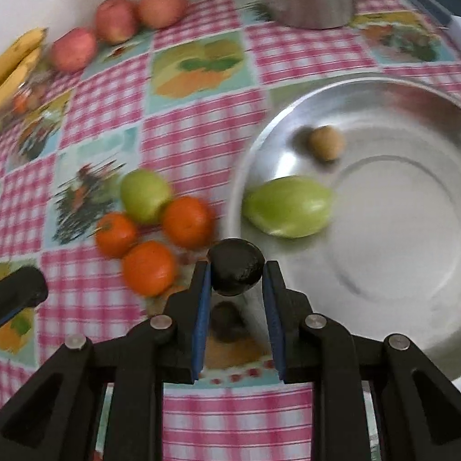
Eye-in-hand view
<question>To look directly at the steel plate at (428, 247), should a person facing the camera head-on turn right or left?
A: left
B: right</question>
<answer>A</answer>
<question>Would turning the camera to the left make the steel plate at (428, 247) drift toward the edge of the frame?
A: no
B: yes</question>
<answer>B</answer>
